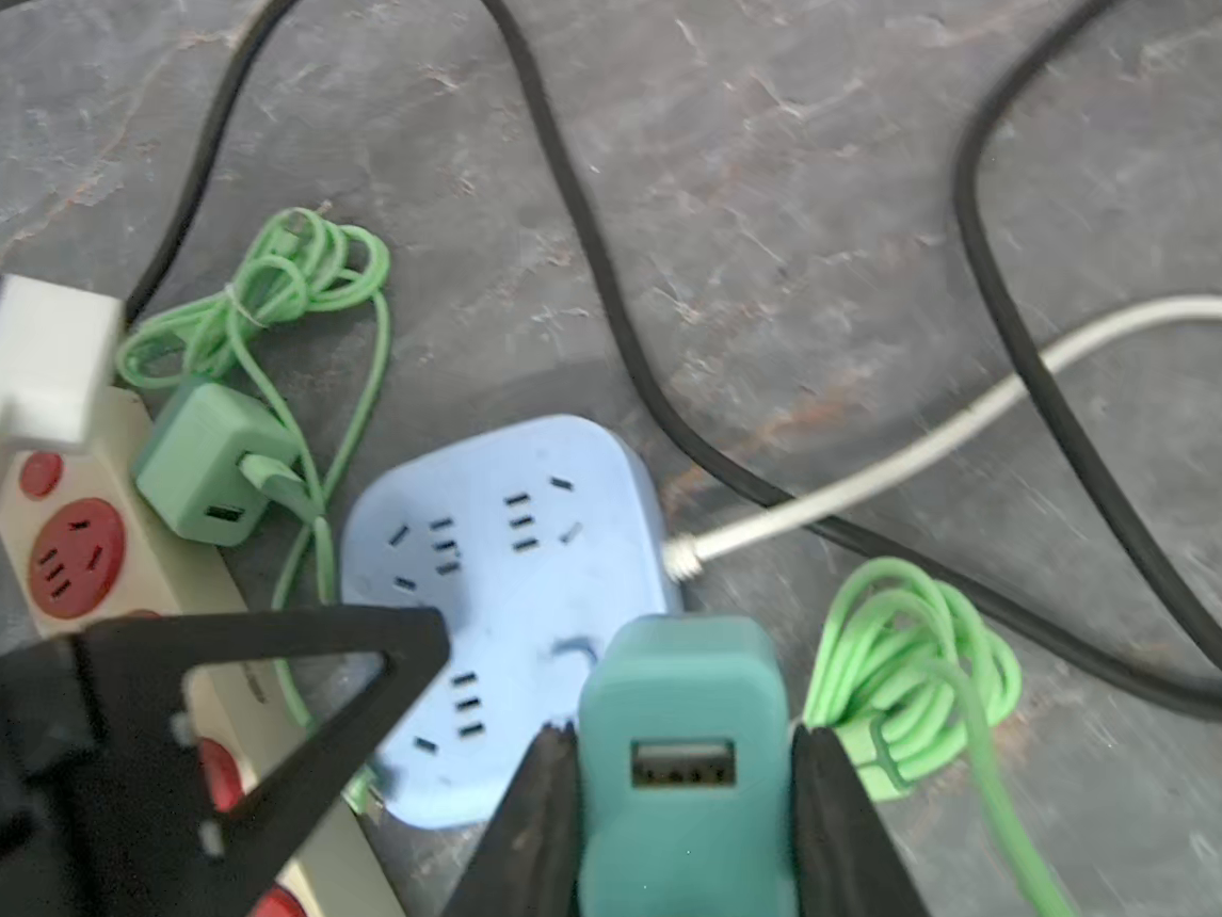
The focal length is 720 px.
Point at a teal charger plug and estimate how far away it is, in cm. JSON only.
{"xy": [681, 700], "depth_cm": 8.1}
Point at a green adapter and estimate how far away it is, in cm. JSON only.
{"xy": [212, 424], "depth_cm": 24.0}
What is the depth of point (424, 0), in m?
0.313
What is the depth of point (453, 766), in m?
0.199
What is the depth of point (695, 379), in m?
0.246
